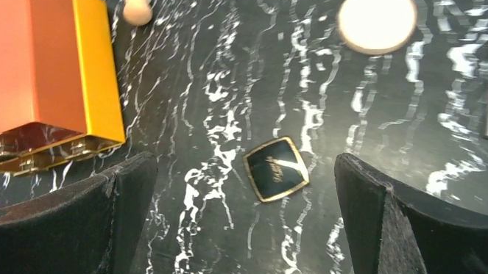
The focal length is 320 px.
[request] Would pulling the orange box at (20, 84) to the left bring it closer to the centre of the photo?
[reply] no
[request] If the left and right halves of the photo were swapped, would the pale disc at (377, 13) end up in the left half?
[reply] yes
